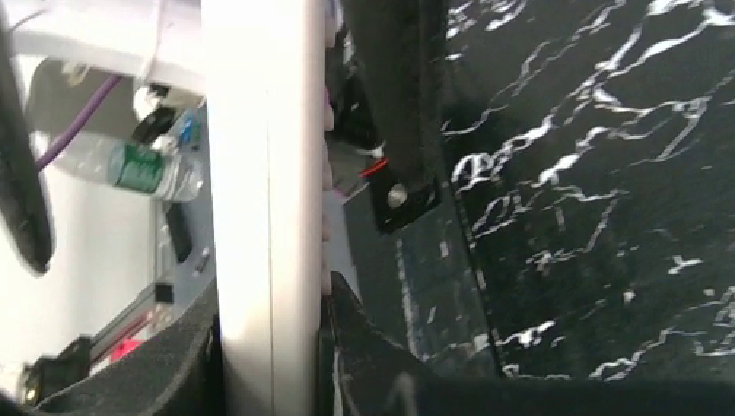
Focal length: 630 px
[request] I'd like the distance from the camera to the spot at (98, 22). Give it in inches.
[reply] 15.8 inches
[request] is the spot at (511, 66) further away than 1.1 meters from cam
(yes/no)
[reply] no
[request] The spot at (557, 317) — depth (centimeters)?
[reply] 41.0 centimeters
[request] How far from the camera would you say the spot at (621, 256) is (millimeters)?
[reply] 388 millimeters
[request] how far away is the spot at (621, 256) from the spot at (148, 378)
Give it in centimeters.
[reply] 35.5 centimeters
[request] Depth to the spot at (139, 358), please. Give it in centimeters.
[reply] 8.8 centimeters
